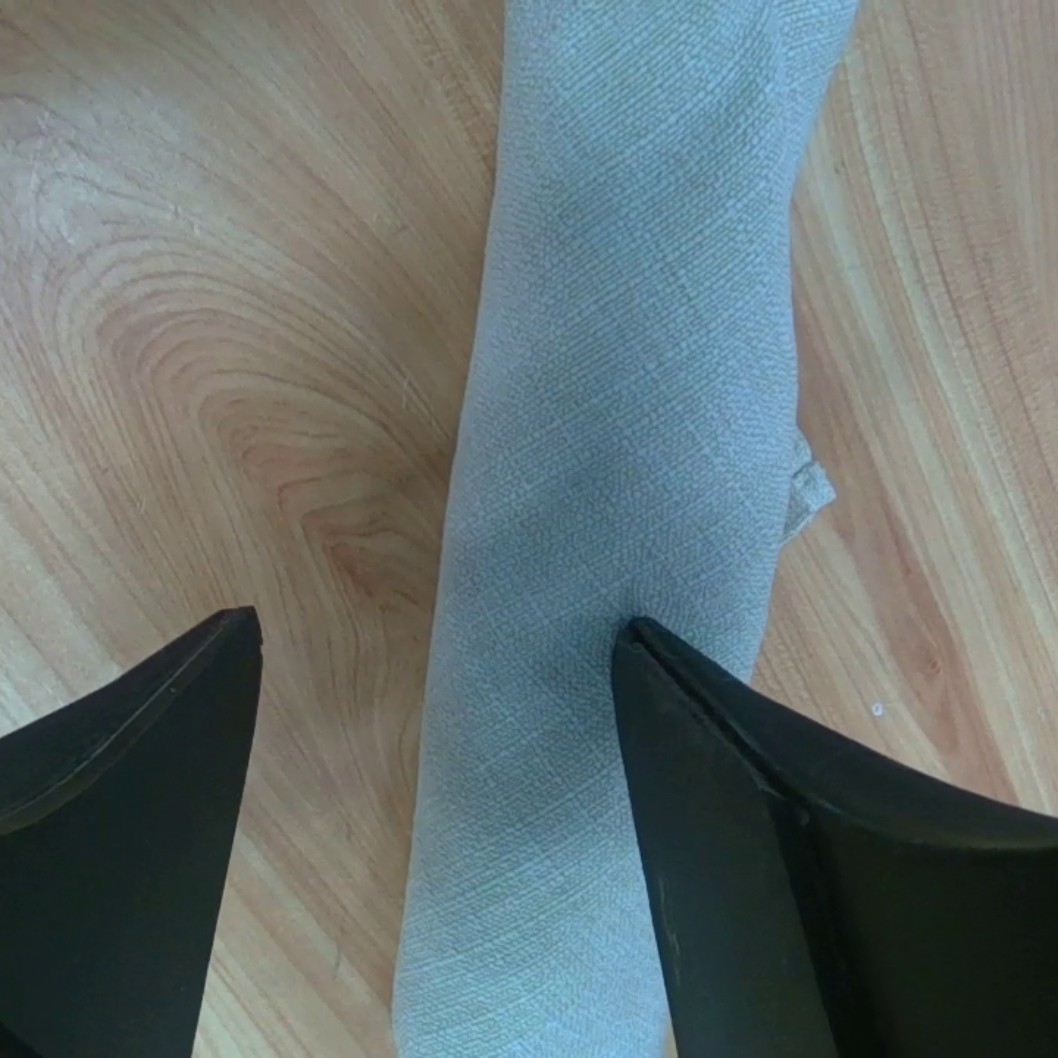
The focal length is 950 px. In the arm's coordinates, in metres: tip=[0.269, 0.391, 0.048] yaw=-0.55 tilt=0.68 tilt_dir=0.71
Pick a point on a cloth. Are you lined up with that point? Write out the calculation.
Cloth: at (637, 475)
Spot straight below the gripper: (428, 623)
Offset right in the picture ≈ 0.031 m
Offset up in the picture ≈ 0.025 m
Picture right, in the arm's axes = (cos(yaw), sin(yaw)) = (cos(-0.55), sin(-0.55)) = (0.853, -0.523)
Picture up, in the arm's axes = (-sin(yaw), cos(yaw)) = (0.523, 0.853)
Move = offset right × picture right + offset up × picture up = 0.031 × (0.853, -0.523) + 0.025 × (0.523, 0.853) = (0.040, 0.005) m
Goal = tip + move = (0.269, 0.391) + (0.040, 0.005) = (0.309, 0.396) m
Length of the move = √(0.040² + 0.005²) = 0.040 m
Lined up (within 0.02 m)? 0.040 ≥ 0.02, so no
